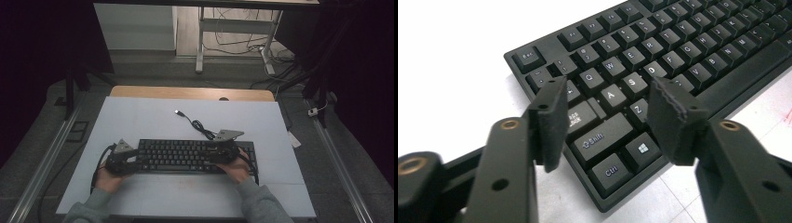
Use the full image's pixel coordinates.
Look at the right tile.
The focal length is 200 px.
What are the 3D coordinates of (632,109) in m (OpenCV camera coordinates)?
(0.024, -0.001, 0.130)

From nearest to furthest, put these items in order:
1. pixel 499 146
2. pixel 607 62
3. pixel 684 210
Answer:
1. pixel 499 146
2. pixel 684 210
3. pixel 607 62

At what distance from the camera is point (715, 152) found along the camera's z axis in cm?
6.6

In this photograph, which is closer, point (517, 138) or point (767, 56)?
point (517, 138)

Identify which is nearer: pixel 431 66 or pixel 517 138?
pixel 517 138

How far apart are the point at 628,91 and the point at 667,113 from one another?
0.172ft

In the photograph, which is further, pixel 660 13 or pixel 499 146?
pixel 660 13

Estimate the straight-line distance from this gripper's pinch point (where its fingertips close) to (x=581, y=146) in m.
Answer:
0.030

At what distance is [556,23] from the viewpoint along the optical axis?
0.188m

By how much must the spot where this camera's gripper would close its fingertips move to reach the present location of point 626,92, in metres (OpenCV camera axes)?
(0.017, -0.008, 0.031)

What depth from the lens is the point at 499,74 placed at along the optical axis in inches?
6.28

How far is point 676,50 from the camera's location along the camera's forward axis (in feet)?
0.520

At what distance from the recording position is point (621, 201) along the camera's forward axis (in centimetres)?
12.3

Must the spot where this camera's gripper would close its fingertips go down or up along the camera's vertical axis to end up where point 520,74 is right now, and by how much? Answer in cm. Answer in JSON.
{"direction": "up", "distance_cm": 2.1}

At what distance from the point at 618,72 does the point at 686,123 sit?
2.96 inches

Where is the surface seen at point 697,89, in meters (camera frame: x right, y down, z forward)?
(0.074, -0.016, 0.146)

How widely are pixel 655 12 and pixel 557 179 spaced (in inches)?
6.09

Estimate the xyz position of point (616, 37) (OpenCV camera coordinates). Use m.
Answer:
(0.017, -0.059, 0.160)

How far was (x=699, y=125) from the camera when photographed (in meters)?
0.077

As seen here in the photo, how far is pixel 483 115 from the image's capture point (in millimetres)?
143

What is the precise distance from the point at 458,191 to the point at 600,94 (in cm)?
9.3

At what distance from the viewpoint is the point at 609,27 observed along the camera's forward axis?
162mm

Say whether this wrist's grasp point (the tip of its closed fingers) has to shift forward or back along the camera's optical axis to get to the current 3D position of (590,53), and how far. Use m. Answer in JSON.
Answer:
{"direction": "forward", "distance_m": 0.040}

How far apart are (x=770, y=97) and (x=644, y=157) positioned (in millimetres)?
131

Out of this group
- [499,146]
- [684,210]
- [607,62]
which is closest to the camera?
[499,146]

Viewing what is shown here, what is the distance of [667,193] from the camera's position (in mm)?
127

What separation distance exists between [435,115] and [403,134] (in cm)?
2.1
